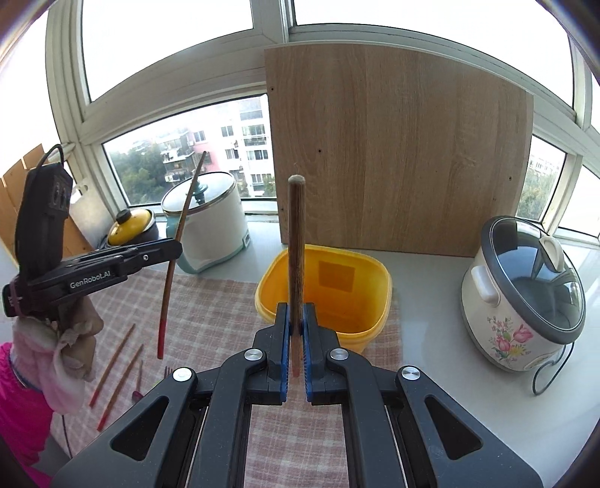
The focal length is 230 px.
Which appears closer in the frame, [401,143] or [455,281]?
[401,143]

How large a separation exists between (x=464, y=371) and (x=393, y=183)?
0.360m

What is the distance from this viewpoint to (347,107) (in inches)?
13.10

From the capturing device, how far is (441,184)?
366mm

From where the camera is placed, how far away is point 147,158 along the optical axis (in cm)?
58.4

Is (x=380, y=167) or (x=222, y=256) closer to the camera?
(x=380, y=167)

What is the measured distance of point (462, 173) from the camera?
34.1 cm

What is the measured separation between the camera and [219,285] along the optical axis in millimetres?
443

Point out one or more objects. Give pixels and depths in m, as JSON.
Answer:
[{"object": "checked cloth", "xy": [210, 312], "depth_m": 0.398}, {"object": "spoon", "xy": [137, 390], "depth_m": 0.277}, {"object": "yellow bin", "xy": [326, 297], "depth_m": 0.344}]

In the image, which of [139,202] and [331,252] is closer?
[331,252]

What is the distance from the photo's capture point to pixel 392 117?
1.061 ft

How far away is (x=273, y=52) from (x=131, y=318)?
594 millimetres

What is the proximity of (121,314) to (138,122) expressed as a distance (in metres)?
0.493

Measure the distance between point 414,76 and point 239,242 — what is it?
0.484m

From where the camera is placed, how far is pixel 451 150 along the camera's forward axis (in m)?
0.324

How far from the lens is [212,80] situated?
0.353m

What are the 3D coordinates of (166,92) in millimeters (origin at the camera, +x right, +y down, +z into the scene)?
(-294, -359, 373)

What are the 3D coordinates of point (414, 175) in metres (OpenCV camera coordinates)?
(0.220, -0.138, 0.371)
